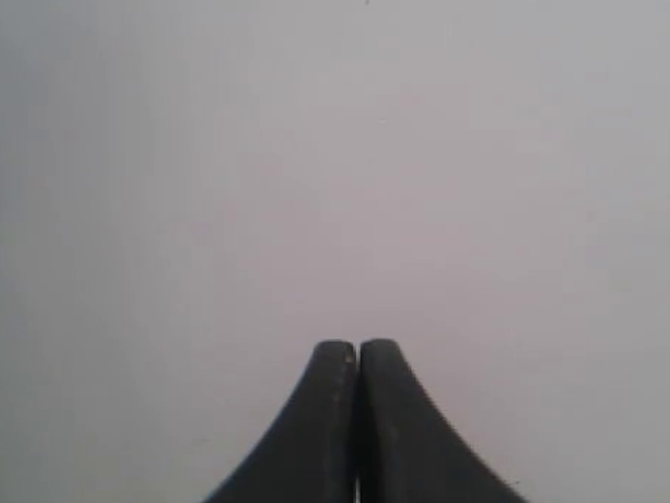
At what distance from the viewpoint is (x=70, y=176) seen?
0.56 metres

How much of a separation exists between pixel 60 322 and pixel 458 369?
0.32 metres

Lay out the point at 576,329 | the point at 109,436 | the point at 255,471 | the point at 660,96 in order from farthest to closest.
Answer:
the point at 109,436 → the point at 576,329 → the point at 660,96 → the point at 255,471

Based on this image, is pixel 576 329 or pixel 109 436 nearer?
pixel 576 329

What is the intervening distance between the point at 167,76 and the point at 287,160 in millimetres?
107

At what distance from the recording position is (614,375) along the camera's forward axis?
549mm

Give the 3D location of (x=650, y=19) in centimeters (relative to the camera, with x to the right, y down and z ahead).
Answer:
(21.5, -15.8, 47.7)

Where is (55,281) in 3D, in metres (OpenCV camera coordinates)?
(-0.221, 0.023, 0.581)

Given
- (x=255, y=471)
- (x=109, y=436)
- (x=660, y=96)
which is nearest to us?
(x=255, y=471)

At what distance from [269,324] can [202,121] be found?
16.6cm

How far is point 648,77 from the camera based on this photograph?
487 millimetres

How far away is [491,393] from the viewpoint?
565 mm

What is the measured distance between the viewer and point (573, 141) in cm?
50.5

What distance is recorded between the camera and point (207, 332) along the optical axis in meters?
0.58

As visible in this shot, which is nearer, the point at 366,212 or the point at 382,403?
the point at 382,403

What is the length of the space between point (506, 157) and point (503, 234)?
5.8 centimetres

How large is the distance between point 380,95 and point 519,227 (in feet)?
0.47

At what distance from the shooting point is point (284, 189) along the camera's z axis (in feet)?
1.77

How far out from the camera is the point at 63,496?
632 mm

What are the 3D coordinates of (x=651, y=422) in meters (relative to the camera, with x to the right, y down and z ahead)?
(0.241, 0.129, 0.556)

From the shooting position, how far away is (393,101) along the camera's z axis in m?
0.51

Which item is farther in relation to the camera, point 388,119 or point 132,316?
point 132,316

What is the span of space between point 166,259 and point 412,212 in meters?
0.20
